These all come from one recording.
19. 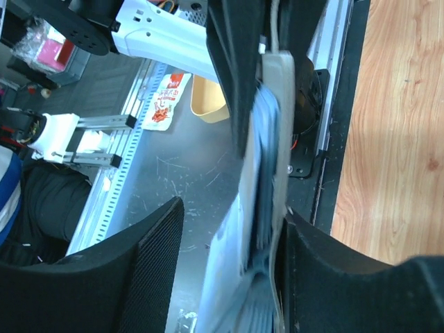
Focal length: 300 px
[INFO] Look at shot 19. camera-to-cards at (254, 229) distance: 0.112 m
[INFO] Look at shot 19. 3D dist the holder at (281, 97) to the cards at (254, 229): 0.053 m
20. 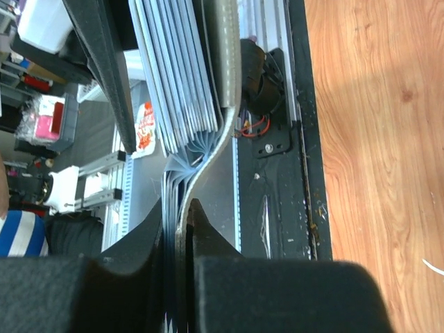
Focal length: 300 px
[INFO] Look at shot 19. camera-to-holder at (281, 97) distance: 0.119 m
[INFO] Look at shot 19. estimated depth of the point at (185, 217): 0.570 m
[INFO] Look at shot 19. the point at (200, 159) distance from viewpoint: 0.605 m
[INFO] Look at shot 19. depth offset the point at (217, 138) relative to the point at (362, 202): 0.197 m
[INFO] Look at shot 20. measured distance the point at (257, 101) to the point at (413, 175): 0.227 m
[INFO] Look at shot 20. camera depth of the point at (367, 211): 0.395 m
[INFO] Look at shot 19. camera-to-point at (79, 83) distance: 3.173 m
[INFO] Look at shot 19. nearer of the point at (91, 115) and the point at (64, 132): the point at (64, 132)
